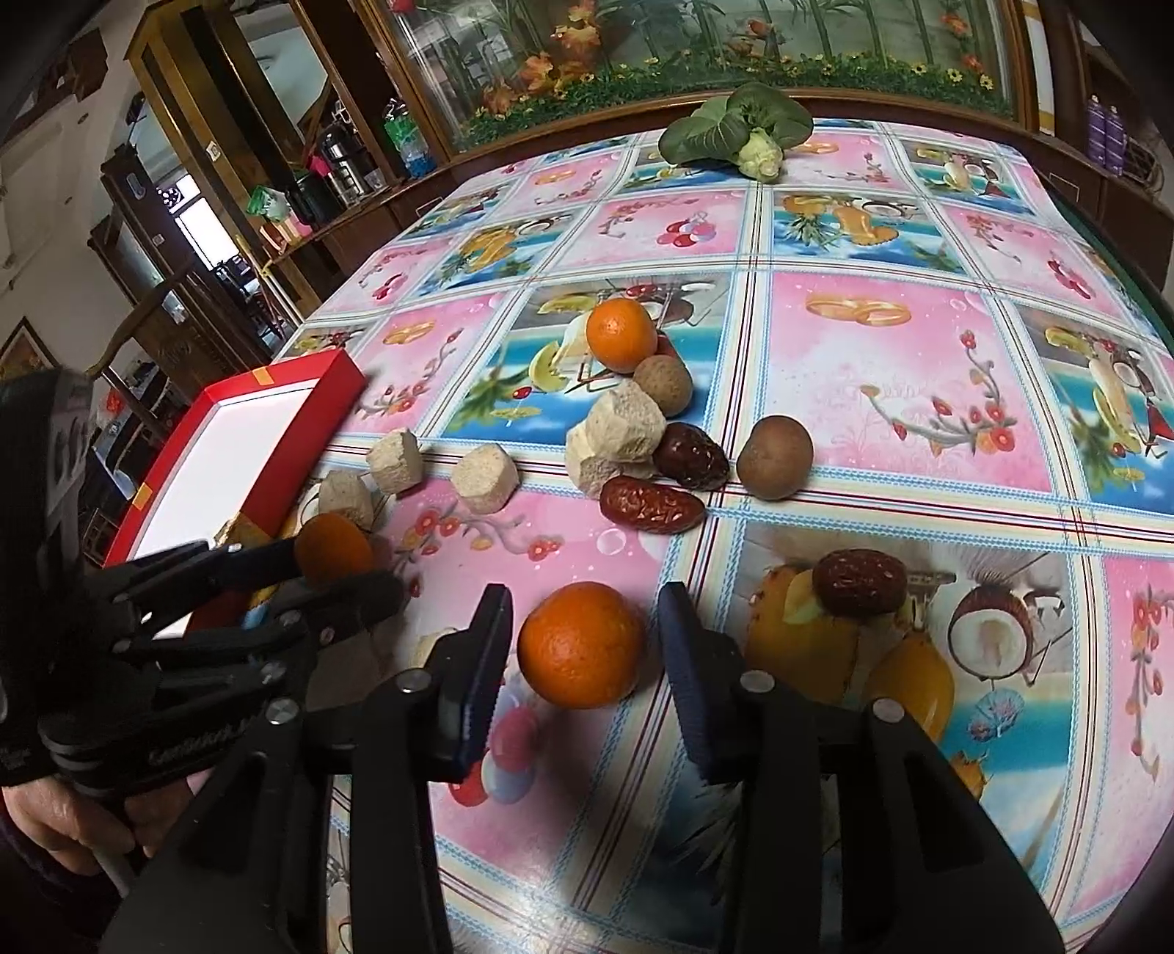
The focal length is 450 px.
Q1. Give an estimate of the overall length of the red date at pixel (x=629, y=501).
A1. 3.2 cm

Q2. What's the grasp width for the red date at pixel (x=629, y=501)?
A2. 1.5 cm

Q3. Work out how far the orange at pixel (x=580, y=643) is from the red date at pixel (x=629, y=501).
A3. 5.2 cm

Q4. distance from camera to the red date at pixel (x=629, y=501)?
A4. 13.7 cm

